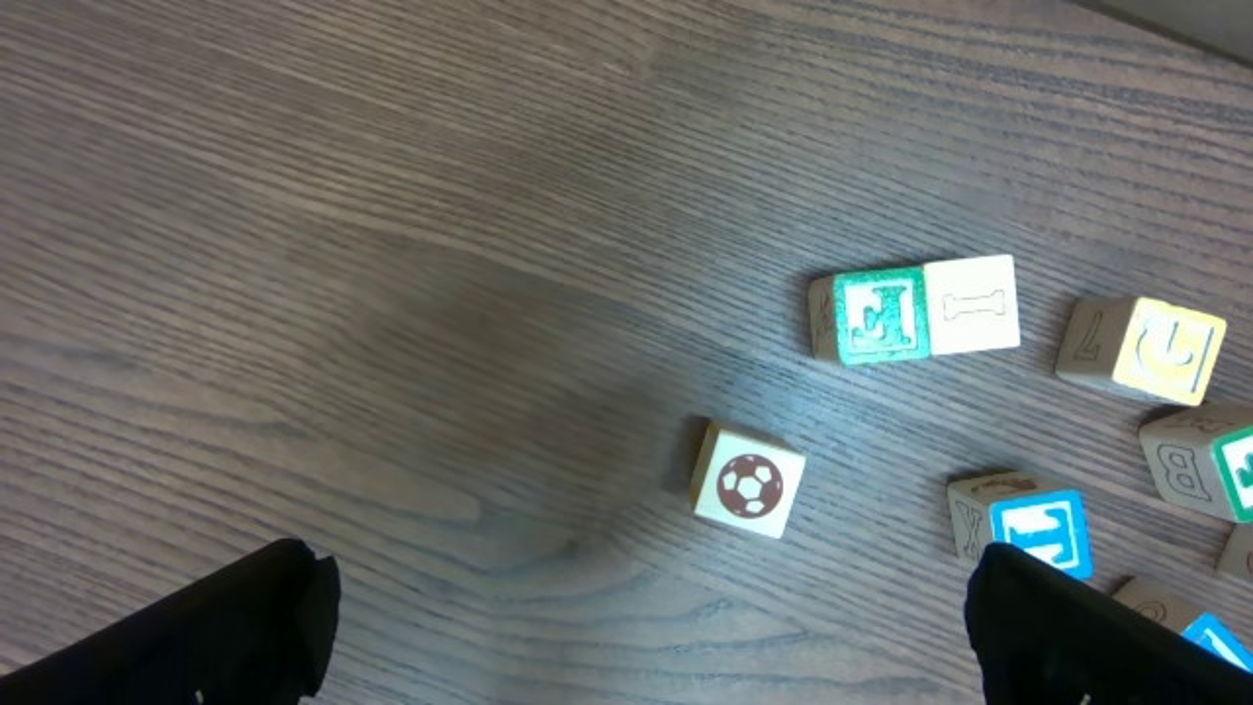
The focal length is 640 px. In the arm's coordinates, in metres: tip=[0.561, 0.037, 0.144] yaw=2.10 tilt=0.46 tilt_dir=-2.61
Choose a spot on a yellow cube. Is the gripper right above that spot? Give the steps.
Yellow cube: at (1142, 343)
Spot straight below the gripper: (625, 443)
Offset right in the image ≈ 0.171 m
Offset up in the image ≈ 0.039 m
Image right, in the arm's axes = (cos(yaw), sin(yaw)) = (cos(2.10), sin(2.10)) = (-0.505, 0.863)
Image up, in the arm's axes = (-sin(yaw), cos(yaw)) = (-0.863, -0.505)
Move = offset right × image right + offset up × image up = 0.171 × (-0.505, 0.863) + 0.039 × (-0.863, -0.505) = (-0.120, 0.128) m
Target = tip + move = (0.561, 0.037) + (-0.120, 0.128) = (0.441, 0.165) m
Length of the move = √((-0.120)² + 0.128²) = 0.175 m
Lined up (within 0.02 m)? 0.175 ≥ 0.02, so no
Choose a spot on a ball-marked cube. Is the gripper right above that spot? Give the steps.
Ball-marked cube: at (746, 478)
Spot straight below the gripper: (625, 443)
Offset right in the image ≈ 0.041 m
Offset up in the image ≈ -0.007 m
Image right, in the arm's axes = (cos(yaw), sin(yaw)) = (cos(2.10), sin(2.10)) = (-0.505, 0.863)
Image up, in the arm's axes = (-sin(yaw), cos(yaw)) = (-0.863, -0.505)
Move = offset right × image right + offset up × image up = 0.041 × (-0.505, 0.863) + (-0.007) × (-0.863, -0.505) = (-0.015, 0.039) m
Target = tip + move = (0.561, 0.037) + (-0.015, 0.039) = (0.546, 0.076) m
Length of the move = √((-0.015)² + 0.039²) = 0.042 m
Lined up (within 0.02 m)? 0.042 ≥ 0.02, so no
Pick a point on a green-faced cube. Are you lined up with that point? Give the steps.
Green-faced cube: at (1199, 443)
Spot straight below the gripper: (625, 443)
Offset right in the image ≈ 0.194 m
Offset up in the image ≈ 0.006 m
Image right, in the arm's axes = (cos(yaw), sin(yaw)) = (cos(2.10), sin(2.10)) = (-0.505, 0.863)
Image up, in the arm's axes = (-sin(yaw), cos(yaw)) = (-0.863, -0.505)
Move = offset right × image right + offset up × image up = 0.194 × (-0.505, 0.863) + 0.006 × (-0.863, -0.505) = (-0.103, 0.164) m
Target = tip + move = (0.561, 0.037) + (-0.103, 0.164) = (0.458, 0.201) m
Length of the move = √((-0.103)² + 0.164²) = 0.194 m
Lined up (within 0.02 m)? 0.194 ≥ 0.02, so no
